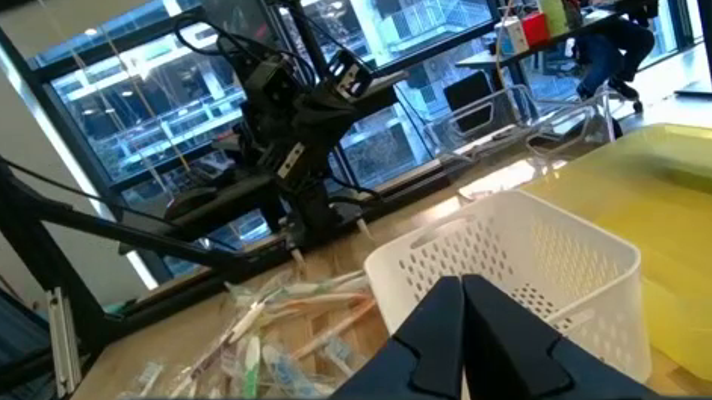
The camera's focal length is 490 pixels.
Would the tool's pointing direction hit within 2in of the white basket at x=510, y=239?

Nope.

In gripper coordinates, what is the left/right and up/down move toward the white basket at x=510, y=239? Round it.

7cm to the right / 12cm down.

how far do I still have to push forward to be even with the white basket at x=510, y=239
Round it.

31cm.

